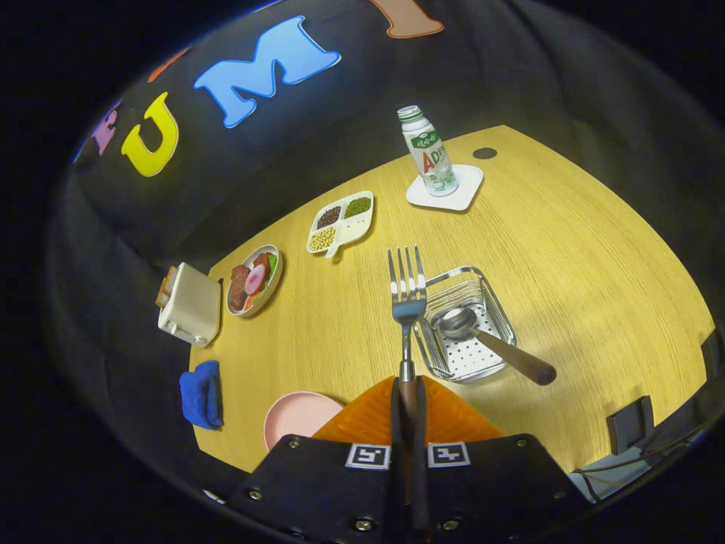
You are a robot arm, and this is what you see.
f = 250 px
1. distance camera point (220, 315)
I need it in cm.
about 56.8 cm
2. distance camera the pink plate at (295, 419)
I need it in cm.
about 28.2 cm
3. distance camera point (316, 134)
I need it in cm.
about 53.0 cm
